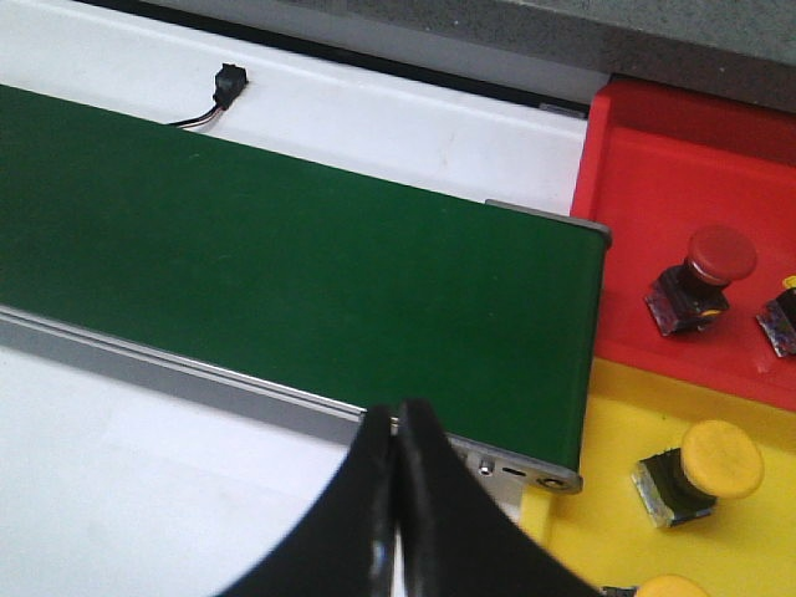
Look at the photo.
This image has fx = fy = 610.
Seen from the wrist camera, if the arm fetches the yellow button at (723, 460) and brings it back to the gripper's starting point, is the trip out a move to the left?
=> no
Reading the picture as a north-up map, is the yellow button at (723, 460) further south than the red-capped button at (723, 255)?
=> yes
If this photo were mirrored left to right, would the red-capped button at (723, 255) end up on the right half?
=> no
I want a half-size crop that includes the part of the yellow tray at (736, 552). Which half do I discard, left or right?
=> left
